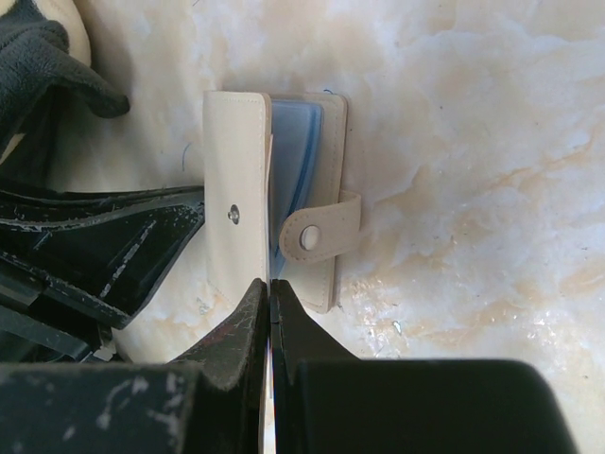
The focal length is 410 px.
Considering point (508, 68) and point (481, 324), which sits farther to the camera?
point (481, 324)

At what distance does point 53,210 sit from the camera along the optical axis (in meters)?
0.189

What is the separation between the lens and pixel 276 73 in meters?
0.194

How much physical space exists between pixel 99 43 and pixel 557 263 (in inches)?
11.60

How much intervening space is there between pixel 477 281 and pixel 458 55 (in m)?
0.084

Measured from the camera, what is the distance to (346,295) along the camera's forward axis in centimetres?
20.0

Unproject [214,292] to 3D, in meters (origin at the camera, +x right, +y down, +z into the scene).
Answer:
(-0.057, 0.042, 0.262)

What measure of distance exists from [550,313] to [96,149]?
1.002ft

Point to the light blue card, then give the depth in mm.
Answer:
[298, 152], 175 mm

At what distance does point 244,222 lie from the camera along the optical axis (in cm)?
17.3

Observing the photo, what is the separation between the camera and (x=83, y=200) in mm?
198

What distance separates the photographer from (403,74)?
16.0 centimetres

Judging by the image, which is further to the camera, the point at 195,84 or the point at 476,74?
the point at 195,84

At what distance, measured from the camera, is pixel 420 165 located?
165 mm

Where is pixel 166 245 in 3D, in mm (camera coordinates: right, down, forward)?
(-75, 10, 222)

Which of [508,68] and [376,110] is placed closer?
[508,68]

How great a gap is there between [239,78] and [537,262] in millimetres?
157

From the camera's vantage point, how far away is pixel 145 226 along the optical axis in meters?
0.212
